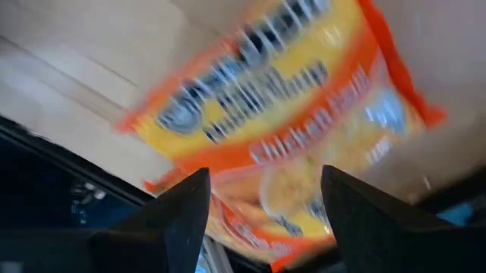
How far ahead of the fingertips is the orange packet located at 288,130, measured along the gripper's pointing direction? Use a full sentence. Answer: Moving straight along its axis, the tool tip reaches the level of the orange packet located at 288,130 after 0.018m.
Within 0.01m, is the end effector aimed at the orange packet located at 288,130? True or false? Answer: False
